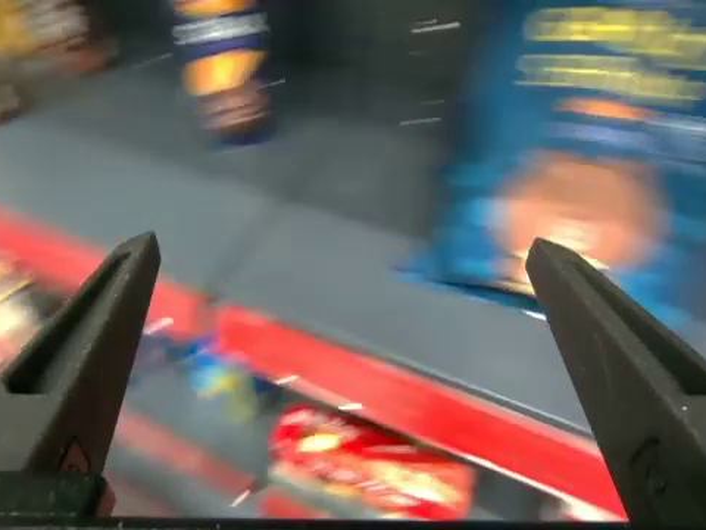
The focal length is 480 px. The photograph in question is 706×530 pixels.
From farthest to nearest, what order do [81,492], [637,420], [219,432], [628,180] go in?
[219,432]
[628,180]
[637,420]
[81,492]

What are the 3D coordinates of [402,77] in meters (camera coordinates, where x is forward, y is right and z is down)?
(0.504, 0.050, -0.193)

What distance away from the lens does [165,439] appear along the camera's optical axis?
2.245 ft

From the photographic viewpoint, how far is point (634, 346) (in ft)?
0.29

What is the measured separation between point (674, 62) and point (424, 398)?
26.1 centimetres

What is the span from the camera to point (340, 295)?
37.1 centimetres

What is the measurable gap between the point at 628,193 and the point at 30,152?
1.807 ft

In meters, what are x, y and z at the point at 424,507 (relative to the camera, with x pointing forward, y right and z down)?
(0.548, 0.079, 0.271)

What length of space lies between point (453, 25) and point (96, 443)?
1.547 ft

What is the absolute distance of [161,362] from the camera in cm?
74.0

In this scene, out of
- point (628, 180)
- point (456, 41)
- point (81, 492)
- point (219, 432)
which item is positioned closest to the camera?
point (81, 492)

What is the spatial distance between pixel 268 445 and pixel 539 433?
1.490 feet

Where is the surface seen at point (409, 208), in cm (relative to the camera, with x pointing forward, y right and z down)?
(44.3, 5.0, -5.1)

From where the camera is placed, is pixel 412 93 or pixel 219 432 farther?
pixel 219 432

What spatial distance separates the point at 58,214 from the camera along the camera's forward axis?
16.68 inches

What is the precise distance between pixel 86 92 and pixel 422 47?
0.41 meters

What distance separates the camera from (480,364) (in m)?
0.33

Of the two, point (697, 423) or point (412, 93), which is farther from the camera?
point (412, 93)

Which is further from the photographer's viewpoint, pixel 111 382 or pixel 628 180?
pixel 628 180

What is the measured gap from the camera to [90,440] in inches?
3.20

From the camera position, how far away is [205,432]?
26.87 inches

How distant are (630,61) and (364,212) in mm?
219

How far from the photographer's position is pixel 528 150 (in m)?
0.33
